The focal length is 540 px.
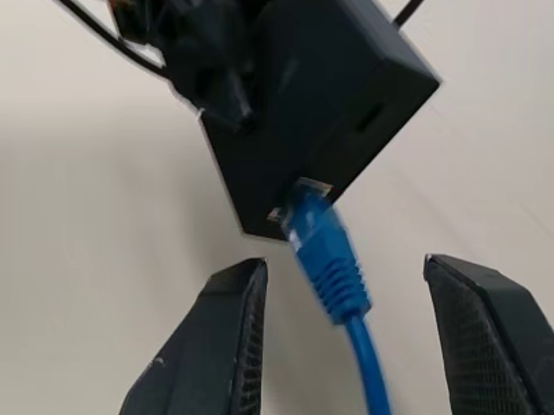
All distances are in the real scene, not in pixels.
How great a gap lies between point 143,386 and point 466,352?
46 mm

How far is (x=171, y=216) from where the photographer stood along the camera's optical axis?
0.312 metres

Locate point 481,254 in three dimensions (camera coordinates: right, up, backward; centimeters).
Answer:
(12.4, -2.9, -32.2)

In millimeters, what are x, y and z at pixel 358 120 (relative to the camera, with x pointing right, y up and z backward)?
(20, 21, -130)

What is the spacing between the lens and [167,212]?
314 mm

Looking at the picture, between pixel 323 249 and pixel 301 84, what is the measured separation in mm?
42

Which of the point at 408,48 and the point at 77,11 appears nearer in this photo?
the point at 408,48

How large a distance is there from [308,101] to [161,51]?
0.058m

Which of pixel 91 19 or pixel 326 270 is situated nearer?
pixel 326 270

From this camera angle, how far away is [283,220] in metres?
0.142

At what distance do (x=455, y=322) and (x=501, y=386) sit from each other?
0.019 m

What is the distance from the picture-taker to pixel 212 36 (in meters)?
0.143

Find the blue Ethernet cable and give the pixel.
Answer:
(333,256)

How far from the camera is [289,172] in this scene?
13.8 centimetres

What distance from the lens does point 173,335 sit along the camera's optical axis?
7.3 centimetres

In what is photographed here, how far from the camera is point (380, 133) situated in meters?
0.135

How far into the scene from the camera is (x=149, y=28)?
0.169 meters

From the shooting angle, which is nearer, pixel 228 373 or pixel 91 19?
pixel 228 373
